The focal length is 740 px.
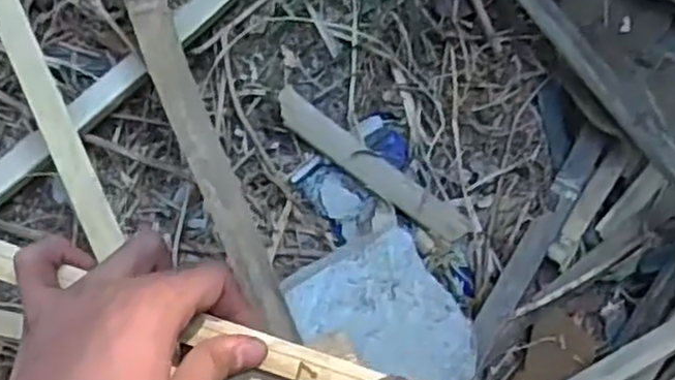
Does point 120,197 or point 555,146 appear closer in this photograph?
point 120,197

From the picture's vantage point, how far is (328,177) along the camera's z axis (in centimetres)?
46.9

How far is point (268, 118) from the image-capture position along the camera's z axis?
0.460 metres

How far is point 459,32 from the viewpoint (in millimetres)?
506

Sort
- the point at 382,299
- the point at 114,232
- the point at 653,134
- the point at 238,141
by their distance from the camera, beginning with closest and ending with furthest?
the point at 114,232
the point at 382,299
the point at 238,141
the point at 653,134

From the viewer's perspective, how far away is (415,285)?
1.357 feet

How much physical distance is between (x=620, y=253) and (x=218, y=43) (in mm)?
306

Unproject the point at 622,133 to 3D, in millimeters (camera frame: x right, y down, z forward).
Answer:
(185, -35, 508)

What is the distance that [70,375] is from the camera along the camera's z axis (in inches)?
11.05

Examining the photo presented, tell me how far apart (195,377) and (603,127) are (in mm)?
336

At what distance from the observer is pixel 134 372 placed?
0.288 meters

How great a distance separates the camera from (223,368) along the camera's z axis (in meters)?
0.334

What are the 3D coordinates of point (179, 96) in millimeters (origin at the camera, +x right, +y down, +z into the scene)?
(-82, -48, 384)

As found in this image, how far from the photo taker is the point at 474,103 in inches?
20.38

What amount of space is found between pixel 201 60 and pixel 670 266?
1.150ft

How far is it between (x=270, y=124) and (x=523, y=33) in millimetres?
202

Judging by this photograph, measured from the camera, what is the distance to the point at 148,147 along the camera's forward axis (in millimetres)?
438

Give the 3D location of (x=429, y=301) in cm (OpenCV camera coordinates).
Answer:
(5.0, 6.1, 40.9)

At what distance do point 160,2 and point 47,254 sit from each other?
151mm

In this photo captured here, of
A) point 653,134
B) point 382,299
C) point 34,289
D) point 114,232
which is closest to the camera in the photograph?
point 34,289

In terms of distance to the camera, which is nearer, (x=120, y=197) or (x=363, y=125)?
(x=120, y=197)

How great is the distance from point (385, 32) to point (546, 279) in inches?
7.88

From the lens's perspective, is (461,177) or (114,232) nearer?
(114,232)
